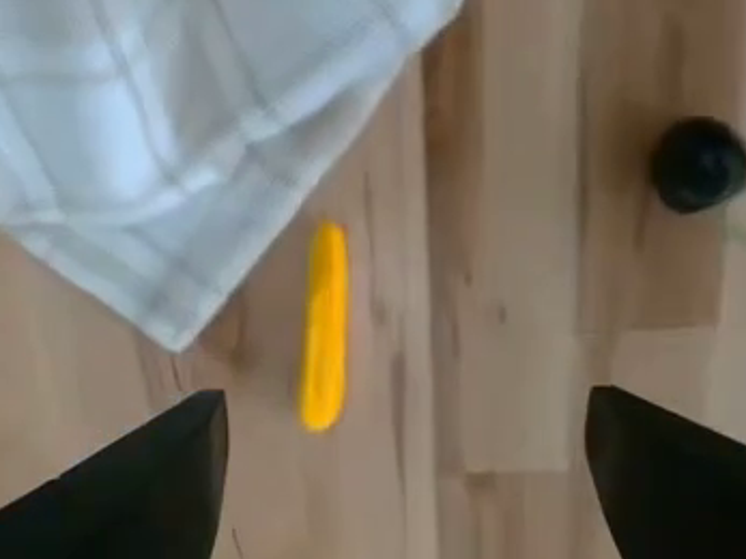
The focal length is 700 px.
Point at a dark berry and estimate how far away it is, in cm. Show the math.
Pixel: (699, 166)
Edges: (671, 123), (724, 203)
Span in the image = sqrt((724 - 671)**2 + (203 - 123)**2) = 96 px
Actual span ~ 2.6 cm
Depth = focal length * actual span / span in the image = 700 * 2.6 / 96 = 19.0 cm
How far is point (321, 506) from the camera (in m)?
0.241
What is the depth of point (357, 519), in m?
0.241
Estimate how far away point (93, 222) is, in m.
0.199
